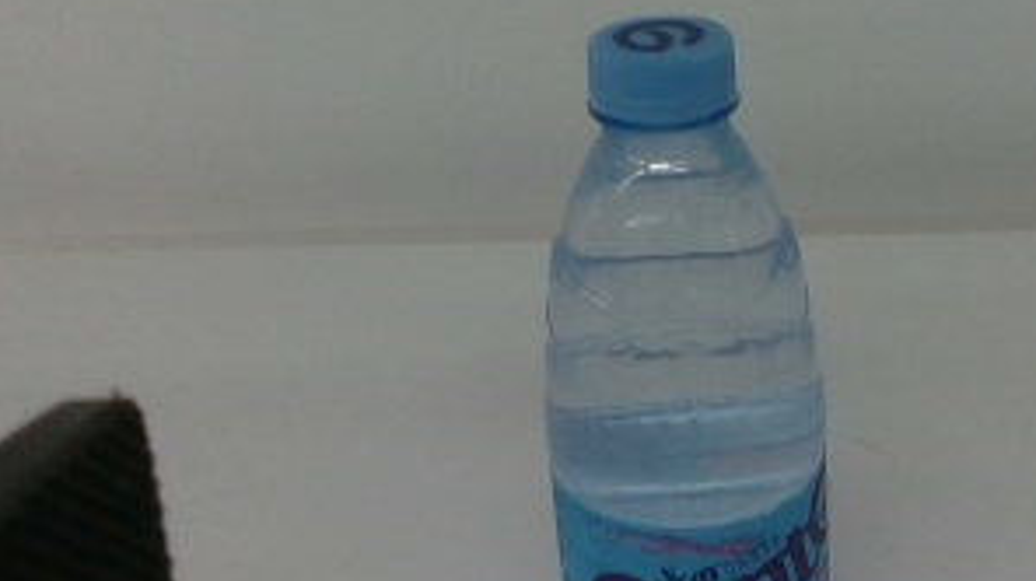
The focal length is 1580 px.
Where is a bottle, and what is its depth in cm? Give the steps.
Location: (684, 379)
Edge pixels: (548, 377), (814, 364)
Size in the image = sqrt((814 - 548)^2 + (377 - 364)^2) = 266 px
Real size: about 5.8 cm
Depth = focal length * real size / size in the image = 1580 * 5.8 / 266 = 34.5 cm
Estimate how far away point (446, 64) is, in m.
0.648
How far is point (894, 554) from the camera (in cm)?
43.0
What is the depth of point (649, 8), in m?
0.635
